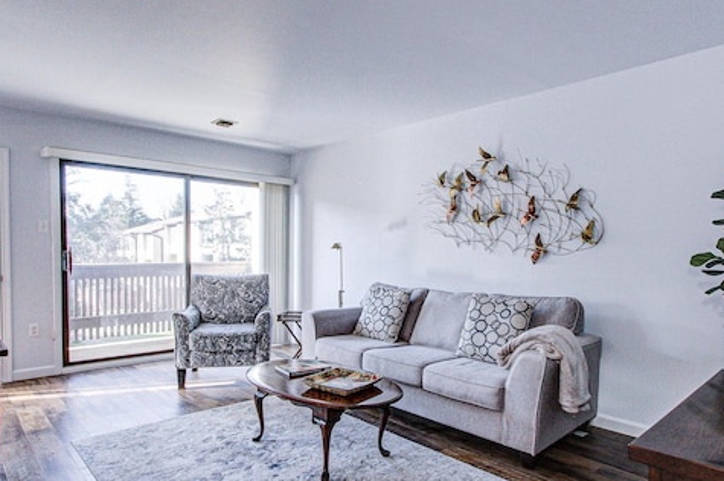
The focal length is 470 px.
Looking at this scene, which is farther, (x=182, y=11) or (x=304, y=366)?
(x=304, y=366)

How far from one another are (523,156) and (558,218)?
1.88 feet

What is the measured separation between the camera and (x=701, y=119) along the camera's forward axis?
2.75 meters

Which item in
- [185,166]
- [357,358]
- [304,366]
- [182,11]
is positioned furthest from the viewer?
[185,166]

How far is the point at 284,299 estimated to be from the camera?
5.99 m

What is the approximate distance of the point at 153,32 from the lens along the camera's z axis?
2.71 m

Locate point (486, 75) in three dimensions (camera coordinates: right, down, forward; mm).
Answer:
(853, -1116, 3210)

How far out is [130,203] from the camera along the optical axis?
195 inches

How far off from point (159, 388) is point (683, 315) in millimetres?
3941

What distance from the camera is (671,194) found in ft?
9.37

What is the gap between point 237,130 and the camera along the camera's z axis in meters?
4.92

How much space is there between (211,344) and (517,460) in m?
2.59

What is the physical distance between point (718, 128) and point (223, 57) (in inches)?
118

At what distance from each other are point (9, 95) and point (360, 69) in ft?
9.41

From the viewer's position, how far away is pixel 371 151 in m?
4.96

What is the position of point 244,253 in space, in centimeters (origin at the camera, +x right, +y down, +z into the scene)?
(-144, 17, 584)

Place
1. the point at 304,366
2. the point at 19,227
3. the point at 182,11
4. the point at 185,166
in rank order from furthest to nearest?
the point at 185,166 → the point at 19,227 → the point at 304,366 → the point at 182,11

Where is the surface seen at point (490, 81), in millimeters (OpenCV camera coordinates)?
(906, -1114, 3325)

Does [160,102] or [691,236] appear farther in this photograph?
[160,102]

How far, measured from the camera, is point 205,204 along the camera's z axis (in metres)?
5.47

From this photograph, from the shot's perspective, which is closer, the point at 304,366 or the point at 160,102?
the point at 304,366

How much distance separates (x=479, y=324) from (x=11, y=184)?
163 inches

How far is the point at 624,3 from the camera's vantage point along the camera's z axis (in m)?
2.26
